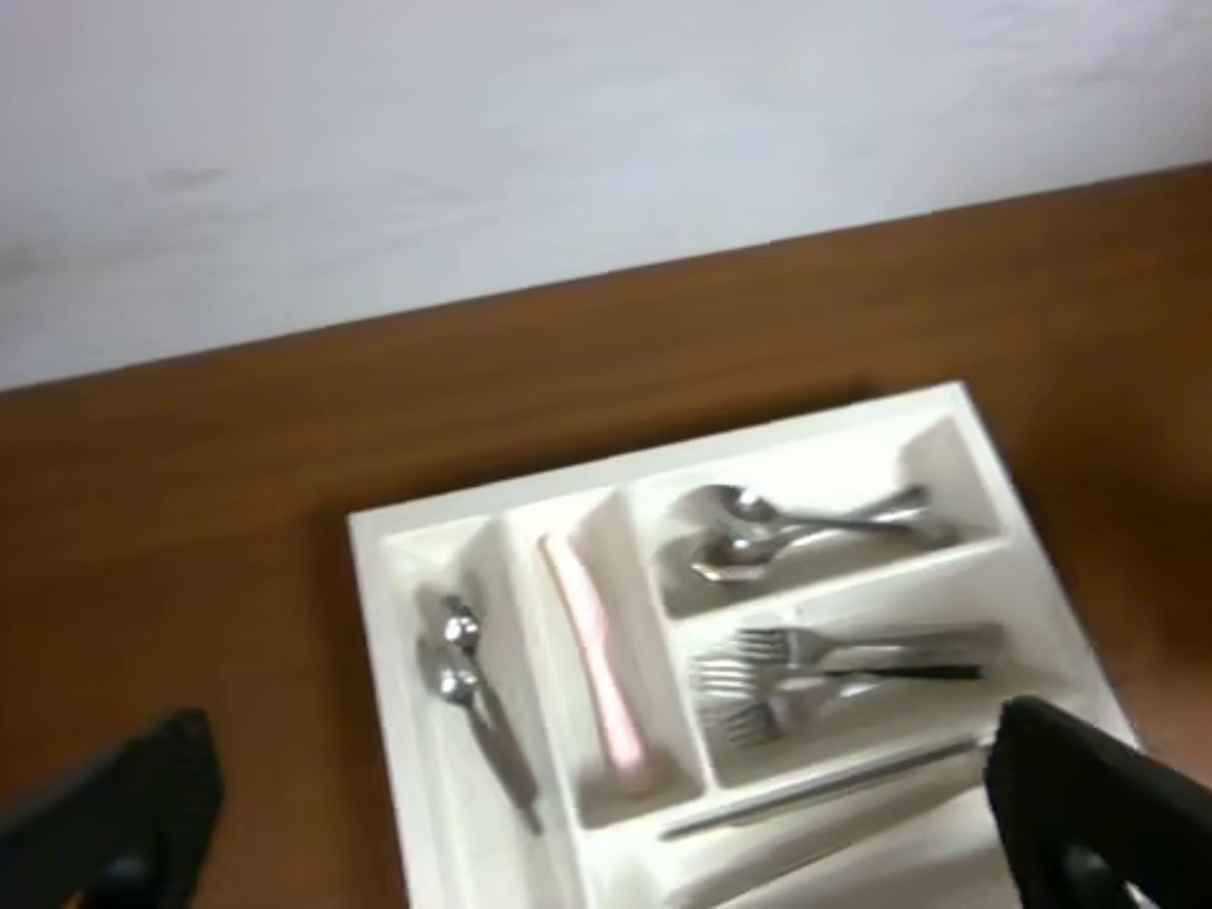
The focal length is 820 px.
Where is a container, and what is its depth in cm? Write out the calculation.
Location: (392, 736)
Edges: (390, 775), (1075, 623)
Size in pixels = √((1075 - 390)² + (775 - 623)²) = 702 px
Actual size ≈ 43.5 cm
Depth = focal length × actual size / size in pixels = 820 × 43.5 / 702 = 50.8 cm
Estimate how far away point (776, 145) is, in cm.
59.4
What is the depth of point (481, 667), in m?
0.536
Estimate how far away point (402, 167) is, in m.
0.520
